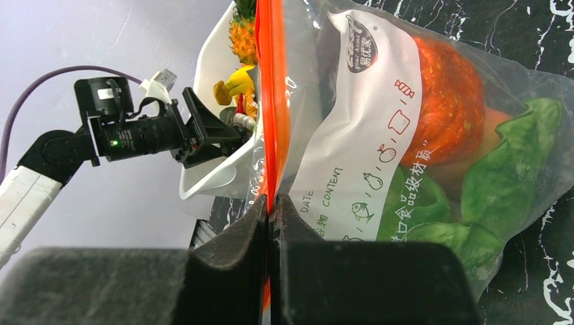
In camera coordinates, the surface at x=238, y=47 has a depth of 620mm.
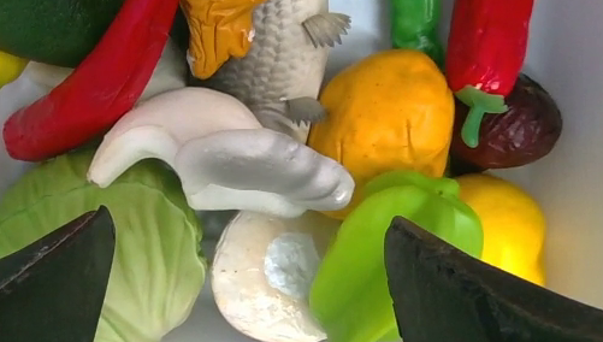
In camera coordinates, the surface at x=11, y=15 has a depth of 163mm.
